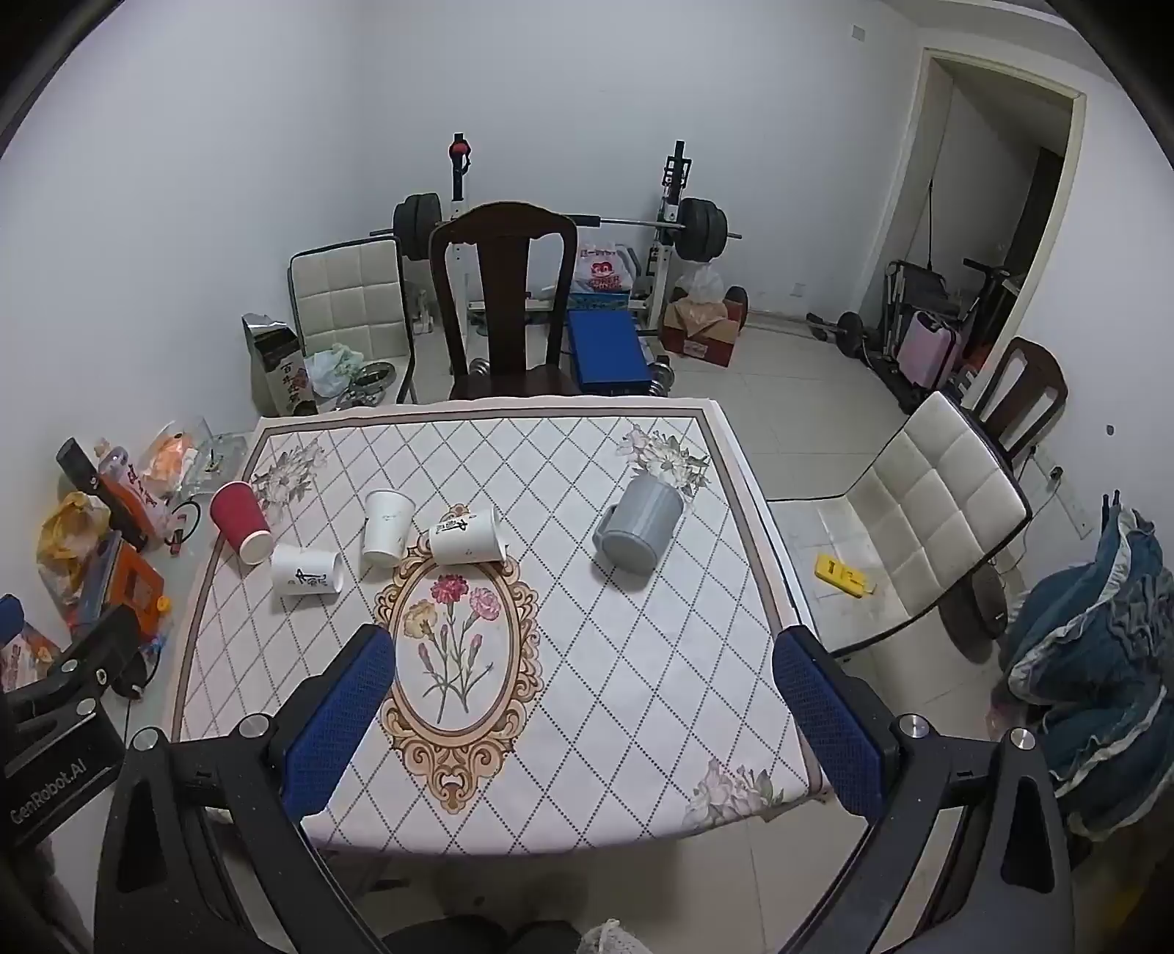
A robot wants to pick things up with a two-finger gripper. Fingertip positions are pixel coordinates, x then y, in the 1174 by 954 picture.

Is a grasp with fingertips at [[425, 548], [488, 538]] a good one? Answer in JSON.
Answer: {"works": false, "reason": "finger_hits_object"}

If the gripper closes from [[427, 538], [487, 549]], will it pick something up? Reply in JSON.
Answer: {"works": false, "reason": "finger_hits_object"}

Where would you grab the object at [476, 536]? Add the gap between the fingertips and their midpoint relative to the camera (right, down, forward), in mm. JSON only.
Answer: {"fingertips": [[482, 564], [499, 519]], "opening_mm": 70, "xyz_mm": [-116, 54, 562]}

